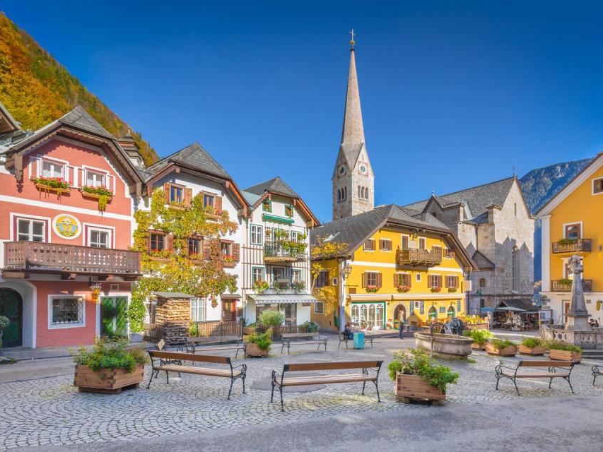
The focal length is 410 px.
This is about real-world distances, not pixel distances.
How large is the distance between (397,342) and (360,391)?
1373 centimetres

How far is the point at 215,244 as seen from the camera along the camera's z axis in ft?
82.6

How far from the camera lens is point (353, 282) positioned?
1202 inches

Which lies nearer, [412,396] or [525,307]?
[412,396]

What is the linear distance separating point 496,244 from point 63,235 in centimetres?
4433

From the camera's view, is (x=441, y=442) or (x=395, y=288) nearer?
(x=441, y=442)

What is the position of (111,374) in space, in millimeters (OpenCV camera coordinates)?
(-4457, 3487, 9623)

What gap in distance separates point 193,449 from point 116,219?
17.2 metres

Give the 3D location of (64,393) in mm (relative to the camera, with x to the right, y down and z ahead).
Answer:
(-5761, 4066, 9975)

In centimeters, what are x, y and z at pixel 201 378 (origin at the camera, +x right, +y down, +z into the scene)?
(-300, 457, 1228)

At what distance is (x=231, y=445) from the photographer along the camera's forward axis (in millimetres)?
6909

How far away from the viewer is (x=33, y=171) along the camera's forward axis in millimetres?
18816

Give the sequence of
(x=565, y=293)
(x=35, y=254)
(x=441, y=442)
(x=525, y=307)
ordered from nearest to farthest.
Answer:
(x=441, y=442), (x=35, y=254), (x=565, y=293), (x=525, y=307)

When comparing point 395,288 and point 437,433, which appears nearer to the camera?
point 437,433

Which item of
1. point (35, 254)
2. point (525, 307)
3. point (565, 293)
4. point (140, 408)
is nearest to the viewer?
point (140, 408)

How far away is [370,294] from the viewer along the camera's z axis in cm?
3145

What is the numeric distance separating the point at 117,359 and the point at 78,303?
1195 cm

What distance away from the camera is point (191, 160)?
25052 mm

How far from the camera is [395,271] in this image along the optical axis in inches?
1324

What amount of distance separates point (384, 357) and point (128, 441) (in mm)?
12523

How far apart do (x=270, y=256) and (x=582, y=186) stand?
972 inches

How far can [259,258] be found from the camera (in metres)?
28.0

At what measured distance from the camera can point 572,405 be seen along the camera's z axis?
10.2 m
